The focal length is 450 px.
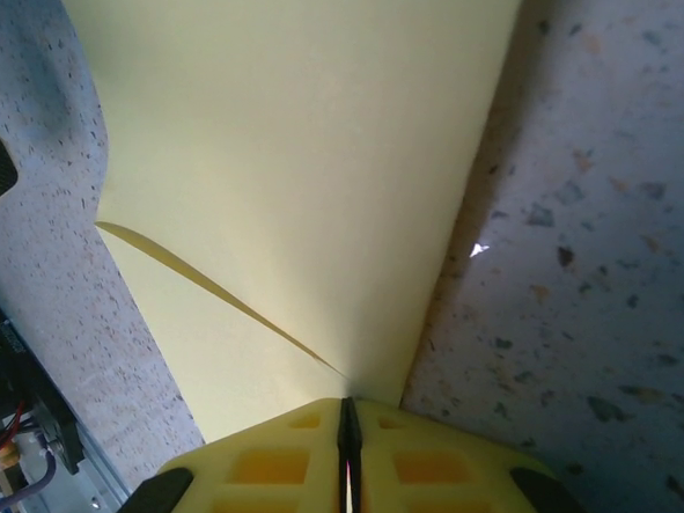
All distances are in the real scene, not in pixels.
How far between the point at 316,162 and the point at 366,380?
1.66 inches

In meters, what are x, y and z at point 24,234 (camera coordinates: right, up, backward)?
(-0.167, 0.012, -0.237)

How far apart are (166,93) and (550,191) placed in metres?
0.083

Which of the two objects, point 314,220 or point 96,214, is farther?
point 96,214

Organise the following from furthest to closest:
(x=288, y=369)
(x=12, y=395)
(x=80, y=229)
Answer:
(x=12, y=395) > (x=80, y=229) > (x=288, y=369)

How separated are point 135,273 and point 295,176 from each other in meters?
0.084

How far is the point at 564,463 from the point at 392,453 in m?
0.025

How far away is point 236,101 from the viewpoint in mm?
85

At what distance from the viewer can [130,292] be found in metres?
0.160

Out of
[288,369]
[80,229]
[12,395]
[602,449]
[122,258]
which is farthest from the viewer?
[12,395]

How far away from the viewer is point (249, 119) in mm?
84

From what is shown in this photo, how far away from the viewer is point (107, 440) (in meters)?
0.266

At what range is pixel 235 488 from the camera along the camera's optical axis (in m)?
0.058

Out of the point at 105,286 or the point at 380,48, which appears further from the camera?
the point at 105,286

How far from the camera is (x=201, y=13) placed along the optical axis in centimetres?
8.3

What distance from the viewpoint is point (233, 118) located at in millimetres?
87

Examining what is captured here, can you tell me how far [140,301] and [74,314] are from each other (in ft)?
0.333

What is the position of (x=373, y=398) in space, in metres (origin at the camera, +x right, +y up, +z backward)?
(0.006, -0.027, -0.087)

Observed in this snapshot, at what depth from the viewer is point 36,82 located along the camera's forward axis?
0.155 m

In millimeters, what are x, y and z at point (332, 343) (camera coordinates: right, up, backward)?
(-2, -17, -90)

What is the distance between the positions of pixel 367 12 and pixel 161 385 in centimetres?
15.3

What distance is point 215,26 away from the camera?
81mm
